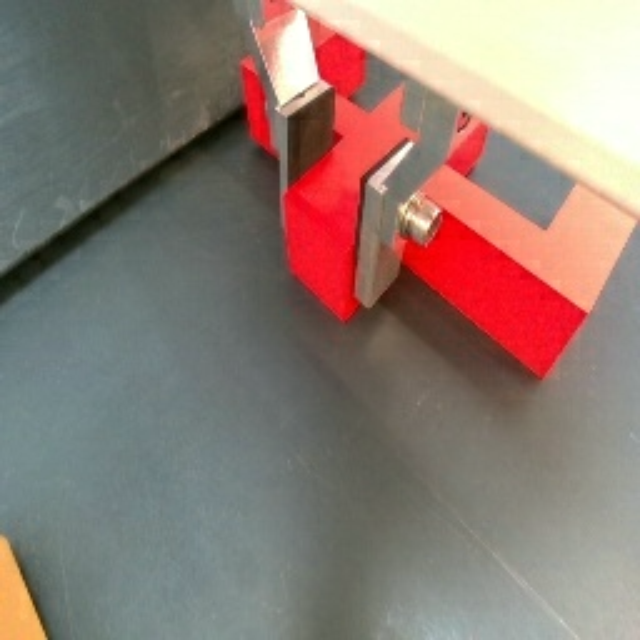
- The spot at column 341, row 186 and the spot at column 86, row 476: which one is nearer to the camera? Answer in a sentence.
- The spot at column 341, row 186 and the spot at column 86, row 476 differ in depth, and the closer of them is the spot at column 86, row 476.
- which is nearer, the spot at column 486, row 543 or the spot at column 151, row 38
Answer in a sentence.
- Of the spot at column 486, row 543 and the spot at column 151, row 38, the lower depth value goes to the spot at column 486, row 543.
- How far into the scene is the spot at column 48, row 436, counting from the camera, in millimeters? Answer in a sentence.
- The depth of the spot at column 48, row 436 is 130 mm.
- What depth would a depth sensor at the camera report for the spot at column 286, row 528, in millimeters? Answer in a sentence.
- Relative to the camera, the spot at column 286, row 528 sits at a depth of 114 mm.
- What's the depth to the spot at column 636, row 248, in millimeters? Answer in a sentence.
- The range from the camera to the spot at column 636, row 248 is 160 mm.
- In the actual world, the spot at column 48, row 436 is how far from the spot at column 151, row 38, in millimeters? Answer in a sentence.
- The 3D distance between the spot at column 48, row 436 and the spot at column 151, row 38 comes to 137 mm.
- Estimate the real-world distance between the spot at column 341, row 186 and the spot at column 636, row 248. In millimeters, please. Answer in a sentence.
- The spot at column 341, row 186 and the spot at column 636, row 248 sit about 124 mm from each other.
- How far would I have to move to get from the spot at column 486, row 543 to the spot at column 286, row 528 in a straight line, in millimeters? Answer in a sentence.
- A straight line from the spot at column 486, row 543 to the spot at column 286, row 528 would be 57 mm long.
